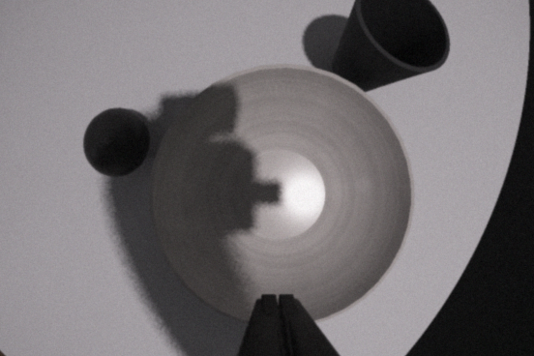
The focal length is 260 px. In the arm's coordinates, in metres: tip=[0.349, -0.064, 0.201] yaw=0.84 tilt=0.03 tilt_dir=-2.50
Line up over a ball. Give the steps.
Ball: at (116, 142)
Where the gripper would land: (268, 226)
Gap right in the picture: about -0.110 m
Gap up in the picture: about 0.069 m
Picture right, in the arm's axes = (cos(yaw), sin(yaw)) = (cos(0.84), sin(0.84)) = (0.667, 0.745)
Picture up, in the arm's axes = (-sin(yaw), cos(yaw)) = (-0.745, 0.667)
Move = gap right * picture right + gap up * picture up = -0.110 * (0.667, 0.745) + 0.069 * (-0.745, 0.667) = (-0.125, -0.036) m
Target = tip + move = (0.349, -0.064) + (-0.125, -0.036) = (0.224, -0.100) m
Length of the move = sqrt((-0.125)^2 + (-0.036)^2) = 0.130 m
Lined up already (within 0.02 m)? 0.130 >= 0.02, so no
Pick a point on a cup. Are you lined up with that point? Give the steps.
Cup: at (395, 31)
Where the gripper would land: (268, 226)
Gap right in the picture: about 0.094 m
Gap up in the picture: about 0.162 m
Picture right, in the arm's axes = (cos(yaw), sin(yaw)) = (cos(0.84), sin(0.84)) = (0.667, 0.745)
Picture up, in the arm's axes = (-sin(yaw), cos(yaw)) = (-0.745, 0.667)
Move = gap right * picture right + gap up * picture up = 0.094 * (0.667, 0.745) + 0.162 * (-0.745, 0.667) = (-0.058, 0.178) m
Target = tip + move = (0.349, -0.064) + (-0.058, 0.178) = (0.291, 0.114) m
Length of the move = sqrt((-0.058)^2 + 0.178^2) = 0.187 m
Lined up (within 0.02 m)? 0.187 >= 0.02, so no
